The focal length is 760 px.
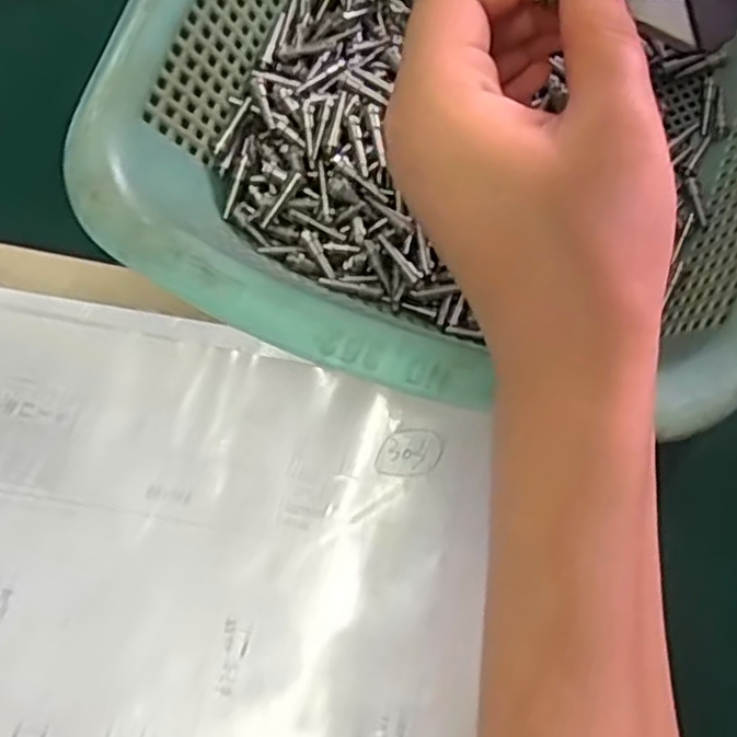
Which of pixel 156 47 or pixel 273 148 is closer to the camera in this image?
pixel 156 47

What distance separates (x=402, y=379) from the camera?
0.219 meters

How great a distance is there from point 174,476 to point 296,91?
141 millimetres

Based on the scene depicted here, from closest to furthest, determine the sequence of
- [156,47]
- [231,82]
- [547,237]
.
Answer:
[547,237], [156,47], [231,82]

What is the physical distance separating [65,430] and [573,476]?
0.183 m

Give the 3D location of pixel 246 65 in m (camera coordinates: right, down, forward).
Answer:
(-0.046, -0.116, 0.285)

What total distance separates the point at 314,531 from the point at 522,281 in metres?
0.135

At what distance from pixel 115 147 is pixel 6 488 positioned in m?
0.119

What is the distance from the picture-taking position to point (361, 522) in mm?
268

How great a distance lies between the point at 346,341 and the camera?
0.731ft

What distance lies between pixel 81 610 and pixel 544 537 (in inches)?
6.54

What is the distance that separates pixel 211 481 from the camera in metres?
0.277

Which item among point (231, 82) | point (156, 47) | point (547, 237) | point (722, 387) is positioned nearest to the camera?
point (547, 237)

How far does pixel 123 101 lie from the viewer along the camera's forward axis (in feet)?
0.791

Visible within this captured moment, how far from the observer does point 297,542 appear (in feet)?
0.890

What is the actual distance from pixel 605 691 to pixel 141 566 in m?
0.158

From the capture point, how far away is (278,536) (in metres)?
0.272

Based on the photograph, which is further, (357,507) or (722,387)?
(357,507)

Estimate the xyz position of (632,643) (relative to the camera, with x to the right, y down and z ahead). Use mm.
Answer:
(62, 62, 184)

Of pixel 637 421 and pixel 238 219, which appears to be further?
pixel 238 219

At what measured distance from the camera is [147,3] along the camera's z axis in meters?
0.238

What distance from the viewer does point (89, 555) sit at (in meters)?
0.279

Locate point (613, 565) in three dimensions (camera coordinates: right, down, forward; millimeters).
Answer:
(56, 43, 175)
